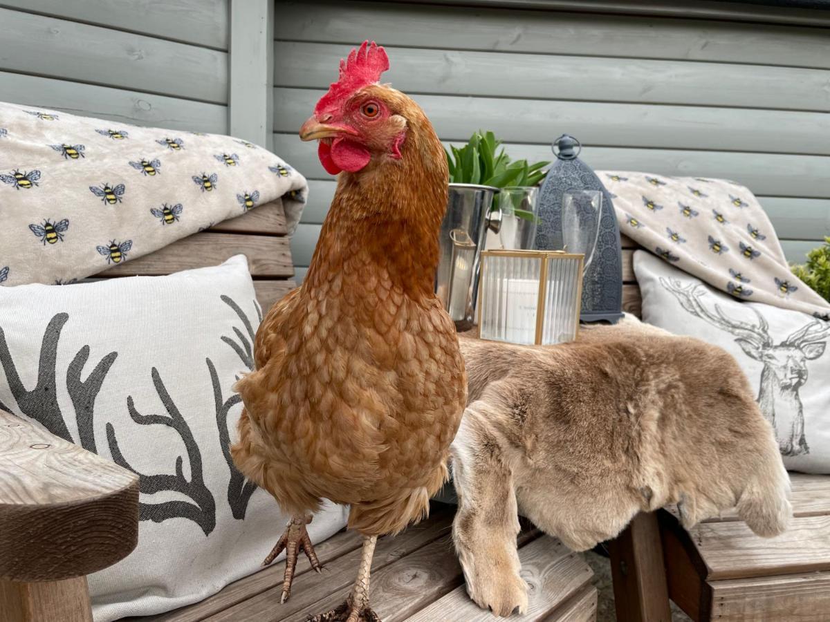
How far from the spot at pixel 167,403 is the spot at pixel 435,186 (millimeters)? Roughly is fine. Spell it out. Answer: Four hundred thirty-three millimetres.
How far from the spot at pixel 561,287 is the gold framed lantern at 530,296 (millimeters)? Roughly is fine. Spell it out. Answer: Fifty-seven millimetres.
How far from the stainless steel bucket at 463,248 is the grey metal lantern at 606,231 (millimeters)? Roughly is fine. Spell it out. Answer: Two hundred eighty-seven millimetres.
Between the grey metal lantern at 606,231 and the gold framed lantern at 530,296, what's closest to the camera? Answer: The gold framed lantern.
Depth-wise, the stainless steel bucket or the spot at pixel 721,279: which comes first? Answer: The stainless steel bucket.
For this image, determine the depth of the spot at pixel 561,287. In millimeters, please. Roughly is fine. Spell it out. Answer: One thousand fourteen millimetres.
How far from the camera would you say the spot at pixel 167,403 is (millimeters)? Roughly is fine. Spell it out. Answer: Eight hundred millimetres.
